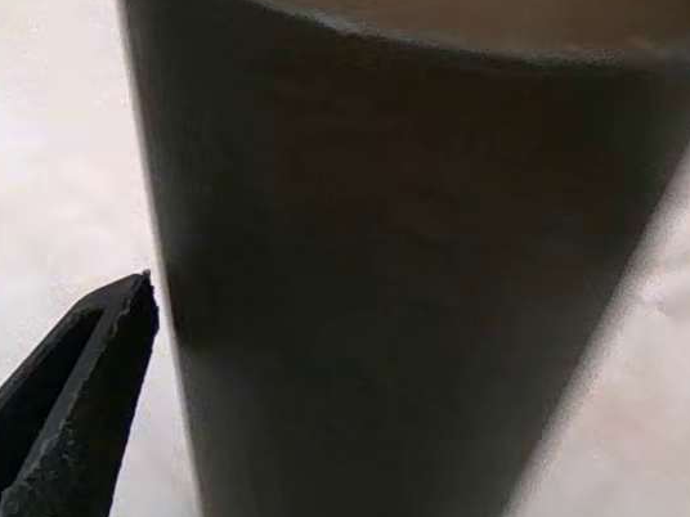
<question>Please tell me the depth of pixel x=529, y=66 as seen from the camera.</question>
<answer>7.4 cm</answer>
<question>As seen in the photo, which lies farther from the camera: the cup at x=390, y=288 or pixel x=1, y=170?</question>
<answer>pixel x=1, y=170</answer>
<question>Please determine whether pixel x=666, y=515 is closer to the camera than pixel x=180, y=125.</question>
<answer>nope</answer>
